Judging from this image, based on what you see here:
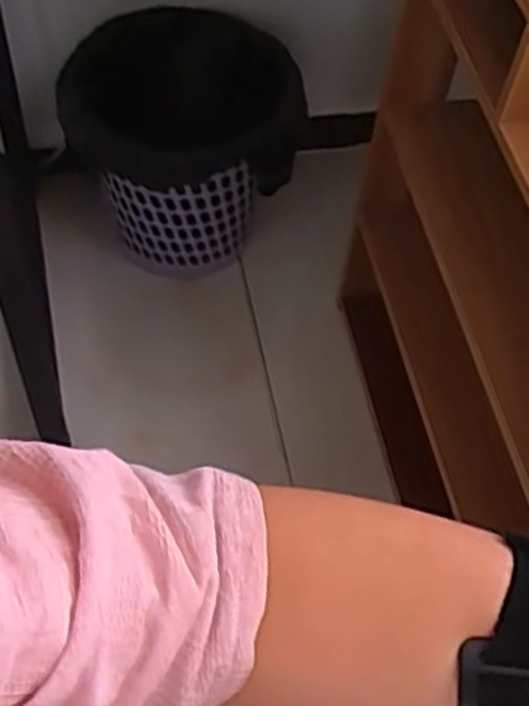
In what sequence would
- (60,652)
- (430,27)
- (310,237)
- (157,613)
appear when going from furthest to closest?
(310,237), (430,27), (157,613), (60,652)

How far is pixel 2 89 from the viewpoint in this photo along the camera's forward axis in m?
1.013

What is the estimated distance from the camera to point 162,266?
3.870ft

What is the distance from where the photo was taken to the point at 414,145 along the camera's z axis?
948mm

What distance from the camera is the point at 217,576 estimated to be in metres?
0.283

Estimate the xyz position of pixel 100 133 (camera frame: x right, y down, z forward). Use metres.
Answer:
(-0.191, -0.254, 1.015)

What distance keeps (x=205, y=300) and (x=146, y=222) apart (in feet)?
0.487

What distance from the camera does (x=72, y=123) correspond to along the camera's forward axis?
1045 millimetres

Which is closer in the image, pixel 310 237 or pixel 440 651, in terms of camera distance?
pixel 440 651

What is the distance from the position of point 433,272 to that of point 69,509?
2.610 ft

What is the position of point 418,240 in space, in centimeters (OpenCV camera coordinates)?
(18.2, -13.3, 103.1)

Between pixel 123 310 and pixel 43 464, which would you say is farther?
pixel 123 310

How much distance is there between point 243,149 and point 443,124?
24.1 cm

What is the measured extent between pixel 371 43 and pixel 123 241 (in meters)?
0.452

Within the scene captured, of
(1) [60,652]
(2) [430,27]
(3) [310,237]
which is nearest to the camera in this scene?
(1) [60,652]

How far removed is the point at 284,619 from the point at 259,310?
36.06 inches

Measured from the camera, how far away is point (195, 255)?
3.797ft

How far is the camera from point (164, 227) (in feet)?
3.613

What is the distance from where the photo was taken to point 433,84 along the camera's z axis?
906 millimetres

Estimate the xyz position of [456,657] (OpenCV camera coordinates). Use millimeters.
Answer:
(62, 98, 278)

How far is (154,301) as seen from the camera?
1202 mm

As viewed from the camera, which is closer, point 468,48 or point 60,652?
point 60,652

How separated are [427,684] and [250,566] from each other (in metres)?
0.069
